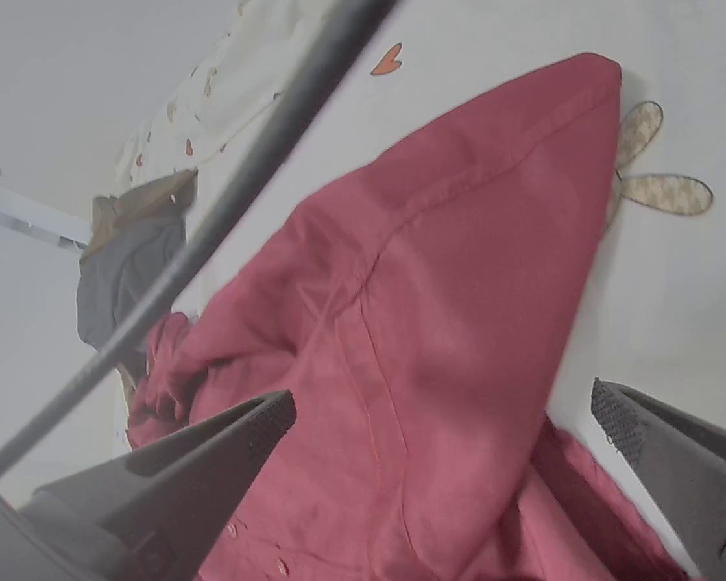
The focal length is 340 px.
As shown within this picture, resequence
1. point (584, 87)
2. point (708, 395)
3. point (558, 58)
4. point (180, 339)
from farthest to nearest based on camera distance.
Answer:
1. point (180, 339)
2. point (558, 58)
3. point (584, 87)
4. point (708, 395)

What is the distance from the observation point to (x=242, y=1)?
2.210 ft

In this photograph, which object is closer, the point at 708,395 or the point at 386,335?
the point at 708,395

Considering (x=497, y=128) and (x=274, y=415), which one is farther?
(x=497, y=128)

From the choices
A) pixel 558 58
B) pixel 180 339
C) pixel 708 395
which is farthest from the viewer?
pixel 180 339

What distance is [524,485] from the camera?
0.10 meters

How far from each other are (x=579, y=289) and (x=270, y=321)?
0.560ft

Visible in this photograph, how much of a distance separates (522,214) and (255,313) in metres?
0.17

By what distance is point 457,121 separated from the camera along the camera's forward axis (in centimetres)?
13.9

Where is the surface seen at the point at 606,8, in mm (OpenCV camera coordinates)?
(120, -144, 104)

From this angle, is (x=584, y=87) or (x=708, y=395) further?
(x=584, y=87)

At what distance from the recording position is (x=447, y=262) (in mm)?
126

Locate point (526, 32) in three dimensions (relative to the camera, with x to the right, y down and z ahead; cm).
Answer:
(8.8, -14.7, 14.1)

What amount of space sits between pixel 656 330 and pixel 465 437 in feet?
0.24

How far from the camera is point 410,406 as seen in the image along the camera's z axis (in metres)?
0.13

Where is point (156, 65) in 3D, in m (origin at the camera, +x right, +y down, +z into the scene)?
(-0.719, -0.675, 0.892)

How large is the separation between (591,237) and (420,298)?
0.07 meters

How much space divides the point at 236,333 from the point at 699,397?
0.24 metres

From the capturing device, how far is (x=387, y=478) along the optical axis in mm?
135

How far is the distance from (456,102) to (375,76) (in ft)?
0.36

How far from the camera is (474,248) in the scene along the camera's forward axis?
12.0 cm

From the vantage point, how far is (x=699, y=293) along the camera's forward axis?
2.96 inches

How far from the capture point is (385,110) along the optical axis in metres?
0.22
